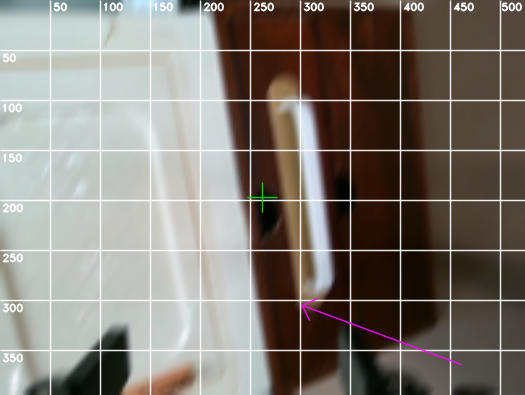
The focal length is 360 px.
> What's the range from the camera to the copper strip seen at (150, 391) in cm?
28.1
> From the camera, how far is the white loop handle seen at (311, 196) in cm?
29.0
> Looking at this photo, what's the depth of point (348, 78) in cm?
33.0
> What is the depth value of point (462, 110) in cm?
32.3
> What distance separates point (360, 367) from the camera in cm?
11.5
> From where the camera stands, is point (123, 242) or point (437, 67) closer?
point (123, 242)
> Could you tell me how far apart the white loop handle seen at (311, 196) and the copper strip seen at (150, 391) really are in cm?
20.1
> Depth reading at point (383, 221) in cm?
36.0
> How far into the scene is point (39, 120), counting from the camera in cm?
24.1
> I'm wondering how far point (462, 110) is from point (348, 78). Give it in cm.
10.6
